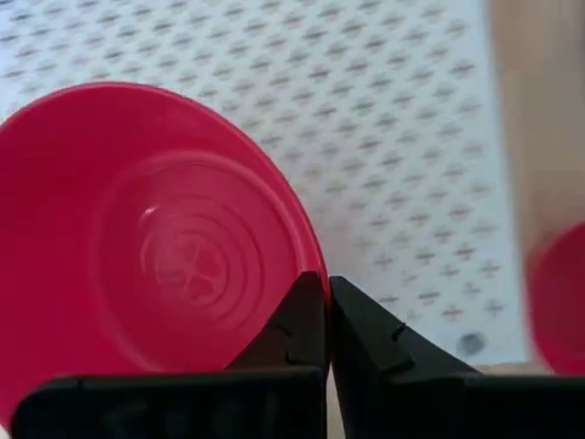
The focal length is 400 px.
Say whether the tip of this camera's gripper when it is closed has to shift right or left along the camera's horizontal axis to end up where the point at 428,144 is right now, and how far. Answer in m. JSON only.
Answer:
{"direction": "right", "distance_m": 0.044}

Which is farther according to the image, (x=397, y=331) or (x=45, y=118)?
(x=45, y=118)

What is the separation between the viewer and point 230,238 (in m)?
0.137

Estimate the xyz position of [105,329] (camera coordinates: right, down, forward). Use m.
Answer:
(-0.068, 0.040, 0.143)

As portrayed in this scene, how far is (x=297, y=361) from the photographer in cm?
6.1

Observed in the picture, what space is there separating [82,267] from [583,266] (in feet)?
1.010

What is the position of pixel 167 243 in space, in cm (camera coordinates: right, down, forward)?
(-4.5, 0.9, 14.2)

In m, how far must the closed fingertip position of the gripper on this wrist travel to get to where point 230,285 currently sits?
0.044

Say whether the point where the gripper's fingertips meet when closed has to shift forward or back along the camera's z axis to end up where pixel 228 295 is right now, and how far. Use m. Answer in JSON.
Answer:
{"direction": "forward", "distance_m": 0.030}

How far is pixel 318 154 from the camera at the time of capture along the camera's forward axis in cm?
16.1

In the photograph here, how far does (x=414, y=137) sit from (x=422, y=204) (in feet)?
0.088

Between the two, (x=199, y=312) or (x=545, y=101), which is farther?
(x=545, y=101)

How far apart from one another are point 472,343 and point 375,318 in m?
0.102

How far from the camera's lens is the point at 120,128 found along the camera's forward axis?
124mm

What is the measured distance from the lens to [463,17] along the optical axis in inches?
6.05

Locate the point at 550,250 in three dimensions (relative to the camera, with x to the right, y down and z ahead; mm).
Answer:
(174, 21, 263)

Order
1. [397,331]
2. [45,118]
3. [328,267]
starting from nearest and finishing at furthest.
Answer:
[397,331], [45,118], [328,267]

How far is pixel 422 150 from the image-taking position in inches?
6.18

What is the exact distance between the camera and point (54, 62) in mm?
171

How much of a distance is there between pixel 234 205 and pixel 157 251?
0.111ft

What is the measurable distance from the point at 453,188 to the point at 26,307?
160 millimetres

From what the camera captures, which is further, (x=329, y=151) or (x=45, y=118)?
(x=329, y=151)

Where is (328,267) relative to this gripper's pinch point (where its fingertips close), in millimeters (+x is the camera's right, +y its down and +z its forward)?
(4, 0, 53)

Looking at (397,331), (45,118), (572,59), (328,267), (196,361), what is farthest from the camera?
(572,59)

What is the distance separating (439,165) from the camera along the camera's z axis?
0.156 metres

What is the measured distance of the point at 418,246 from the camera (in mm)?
158

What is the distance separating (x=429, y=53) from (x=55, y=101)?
0.133m
